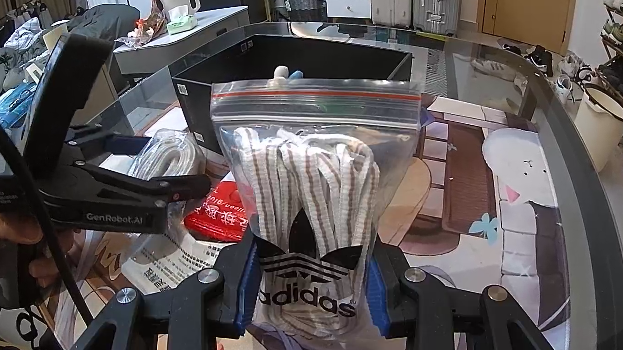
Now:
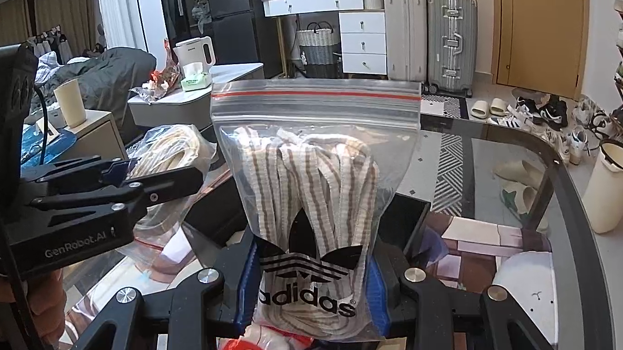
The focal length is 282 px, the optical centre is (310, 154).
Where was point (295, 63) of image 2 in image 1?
[279, 11]
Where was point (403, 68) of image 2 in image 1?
[387, 12]
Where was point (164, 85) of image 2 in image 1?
[149, 31]
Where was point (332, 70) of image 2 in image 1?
[316, 15]
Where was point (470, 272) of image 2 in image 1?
[458, 135]
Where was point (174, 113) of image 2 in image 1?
[160, 54]
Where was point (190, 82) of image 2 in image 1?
[175, 25]
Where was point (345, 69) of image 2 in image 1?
[329, 14]
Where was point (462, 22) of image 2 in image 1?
out of view
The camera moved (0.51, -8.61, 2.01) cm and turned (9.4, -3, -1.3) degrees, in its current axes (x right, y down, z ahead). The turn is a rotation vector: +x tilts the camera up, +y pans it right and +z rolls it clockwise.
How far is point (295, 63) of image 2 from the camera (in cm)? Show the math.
Match in image 1: (279, 11)
Lens distortion: too large to triangulate
Depth by eye: about 252.3 cm
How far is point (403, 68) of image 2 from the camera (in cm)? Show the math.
Match in image 1: (387, 12)
Lens distortion: too large to triangulate
Depth by eye: about 190.1 cm
